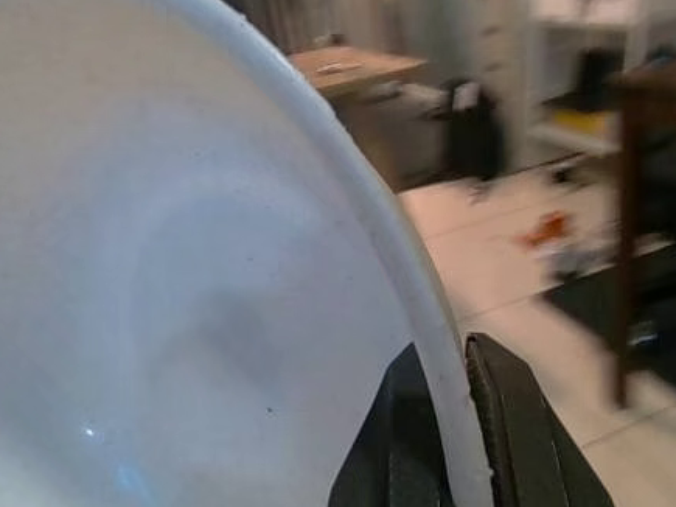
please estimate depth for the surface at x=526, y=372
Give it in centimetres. 8.2
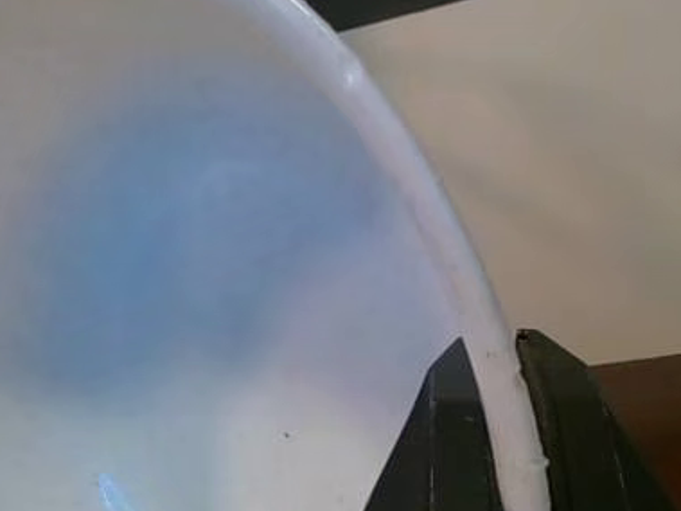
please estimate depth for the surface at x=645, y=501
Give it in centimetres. 6.6
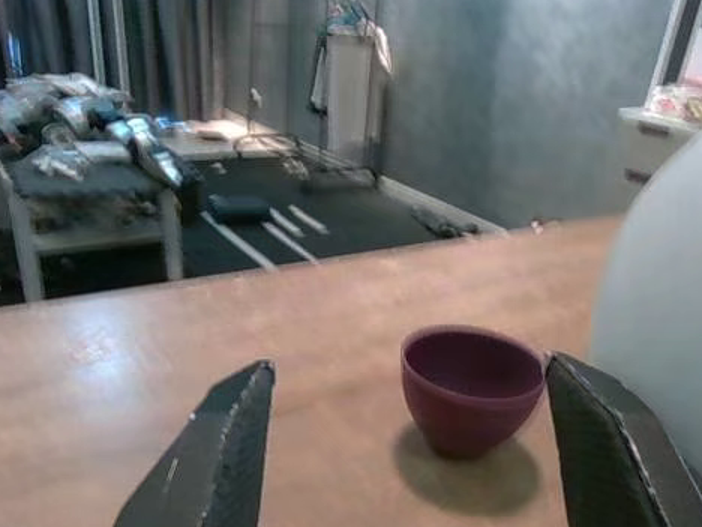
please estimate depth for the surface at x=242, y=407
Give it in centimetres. 8.9
